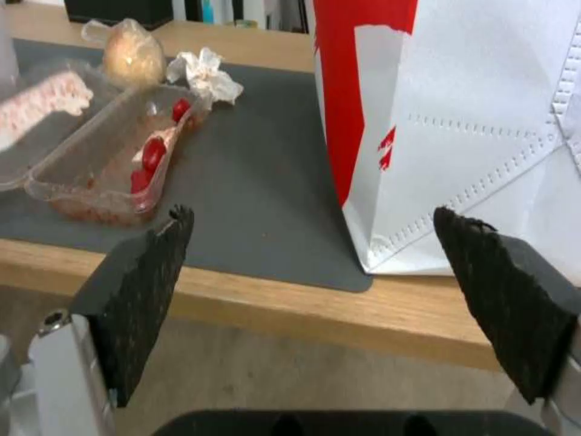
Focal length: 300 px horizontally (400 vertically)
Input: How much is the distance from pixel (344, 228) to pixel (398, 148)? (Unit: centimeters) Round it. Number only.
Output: 9
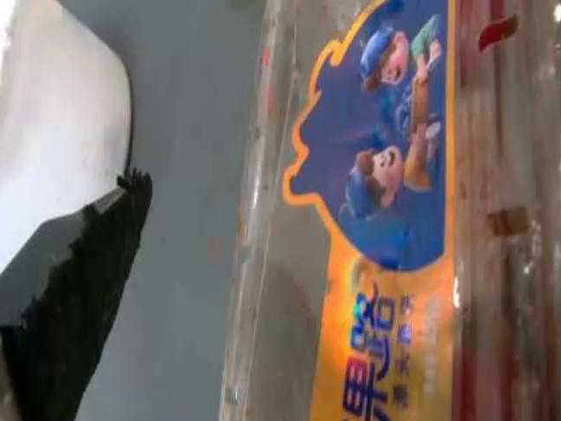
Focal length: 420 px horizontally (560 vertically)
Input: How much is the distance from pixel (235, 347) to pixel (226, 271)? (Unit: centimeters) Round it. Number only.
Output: 3
